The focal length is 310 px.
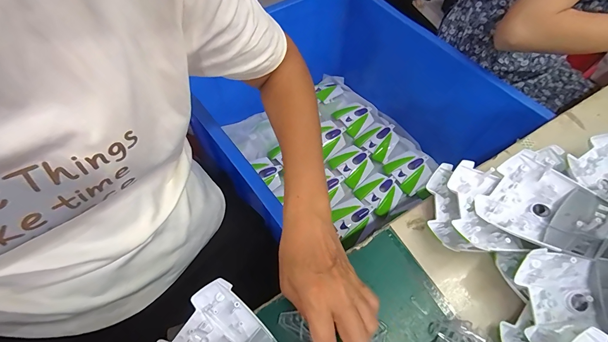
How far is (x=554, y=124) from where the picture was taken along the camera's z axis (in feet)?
1.511

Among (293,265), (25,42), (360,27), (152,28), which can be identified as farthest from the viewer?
(360,27)

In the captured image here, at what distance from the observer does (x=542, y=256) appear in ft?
0.951

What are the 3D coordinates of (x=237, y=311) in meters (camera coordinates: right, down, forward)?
(-0.066, 0.139, 0.302)

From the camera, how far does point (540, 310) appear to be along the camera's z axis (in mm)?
288

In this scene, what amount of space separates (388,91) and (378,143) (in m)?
0.144

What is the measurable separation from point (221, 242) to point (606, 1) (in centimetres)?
81.1

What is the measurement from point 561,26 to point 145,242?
2.106 feet

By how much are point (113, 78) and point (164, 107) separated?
0.217 feet

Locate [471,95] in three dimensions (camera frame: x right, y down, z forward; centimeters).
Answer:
(32.8, -14.8, 59.7)

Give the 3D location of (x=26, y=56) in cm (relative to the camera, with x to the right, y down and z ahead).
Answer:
(-16.4, -6.8, 18.0)

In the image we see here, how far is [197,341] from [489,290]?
0.307 metres

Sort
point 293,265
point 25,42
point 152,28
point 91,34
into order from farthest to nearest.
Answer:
point 293,265 → point 152,28 → point 91,34 → point 25,42

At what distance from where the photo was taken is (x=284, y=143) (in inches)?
13.39

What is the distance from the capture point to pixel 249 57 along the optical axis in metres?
0.315

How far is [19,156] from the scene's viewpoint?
0.670 feet

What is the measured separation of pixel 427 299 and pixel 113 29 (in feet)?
1.213

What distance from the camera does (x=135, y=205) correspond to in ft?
1.127

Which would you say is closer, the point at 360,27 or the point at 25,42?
the point at 25,42

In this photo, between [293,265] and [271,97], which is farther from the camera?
[271,97]

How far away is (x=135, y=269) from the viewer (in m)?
0.370

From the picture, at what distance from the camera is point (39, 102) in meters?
0.195

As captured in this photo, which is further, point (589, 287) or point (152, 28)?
point (589, 287)
